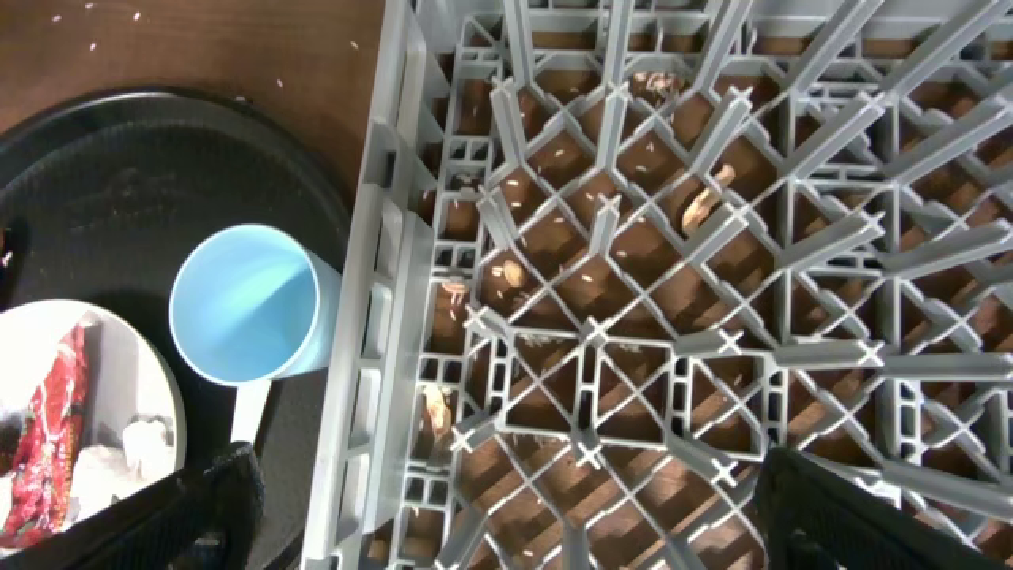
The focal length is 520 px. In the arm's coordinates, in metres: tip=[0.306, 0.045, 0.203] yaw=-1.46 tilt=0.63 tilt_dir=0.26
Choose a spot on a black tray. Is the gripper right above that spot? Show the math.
Black tray: pixel (143, 167)
Going straight down, the gripper lands at: (542, 413)
Offset right in the picture ≈ -0.280 m
Offset up in the picture ≈ 0.164 m
Picture right, in the arm's axes = (cos(yaw), sin(yaw)) = (cos(-1.46), sin(-1.46)) = (0.111, -0.994)
Picture up, in the arm's axes = (-sin(yaw), cos(yaw)) = (0.994, 0.111)
Move = offset right * picture right + offset up * picture up = -0.280 * (0.111, -0.994) + 0.164 * (0.994, 0.111) = (0.132, 0.297) m
Goal = tip + move = (0.306, 0.045) + (0.132, 0.297) = (0.438, 0.342) m
Distance to move = sqrt(0.132^2 + 0.297^2) = 0.325 m
Lined up (within 0.02 m)? 0.325 >= 0.02, so no
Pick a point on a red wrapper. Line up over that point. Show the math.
Red wrapper: pixel (54, 421)
Going straight down, the gripper lands at: (542, 413)
Offset right in the picture ≈ -0.303 m
Offset up in the picture ≈ -0.010 m
Picture right, in the arm's axes = (cos(yaw), sin(yaw)) = (cos(-1.46), sin(-1.46)) = (0.111, -0.994)
Picture up, in the arm's axes = (-sin(yaw), cos(yaw)) = (0.994, 0.111)
Move = offset right * picture right + offset up * picture up = -0.303 * (0.111, -0.994) + (-0.010) * (0.994, 0.111) = (-0.044, 0.300) m
Goal = tip + move = (0.306, 0.045) + (-0.044, 0.300) = (0.262, 0.345) m
Distance to move = sqrt((-0.044)^2 + 0.300^2) = 0.303 m
Lined up already (within 0.02 m)? 0.303 >= 0.02, so no
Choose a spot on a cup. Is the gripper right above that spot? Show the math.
Cup: pixel (255, 287)
Going straight down, the gripper lands at: (542, 413)
Offset right in the picture ≈ -0.161 m
Offset up in the picture ≈ 0.068 m
Picture right, in the arm's axes = (cos(yaw), sin(yaw)) = (cos(-1.46), sin(-1.46)) = (0.111, -0.994)
Picture up, in the arm's axes = (-sin(yaw), cos(yaw)) = (0.994, 0.111)
Move = offset right * picture right + offset up * picture up = -0.161 * (0.111, -0.994) + 0.068 * (0.994, 0.111) = (0.050, 0.168) m
Goal = tip + move = (0.306, 0.045) + (0.050, 0.168) = (0.356, 0.213) m
Distance to move = sqrt(0.050^2 + 0.168^2) = 0.175 m
Lined up (within 0.02 m)? 0.175 >= 0.02, so no
